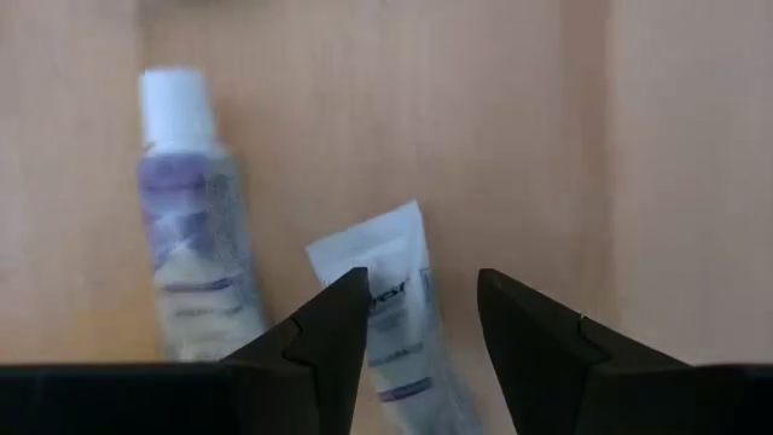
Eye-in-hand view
To start with the rightmost of the two items in the image, which should the arm pick up, the small white packet at (382, 245) or the white cap at (178, 120)?
A: the small white packet
B: the white cap
A
In the camera image, which way should you not move to go from the white cap at (178, 120) toward the small white packet at (382, 245), left or right?
A: right
B: left
B
